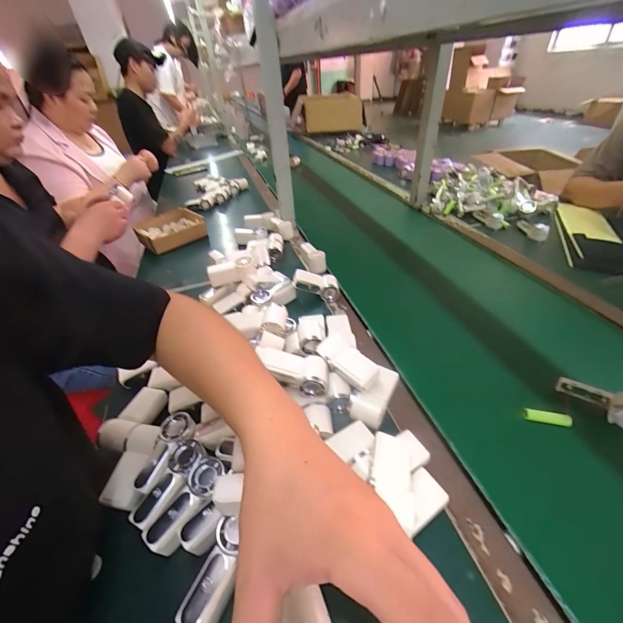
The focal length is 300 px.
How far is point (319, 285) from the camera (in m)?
0.60
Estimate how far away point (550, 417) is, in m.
0.39
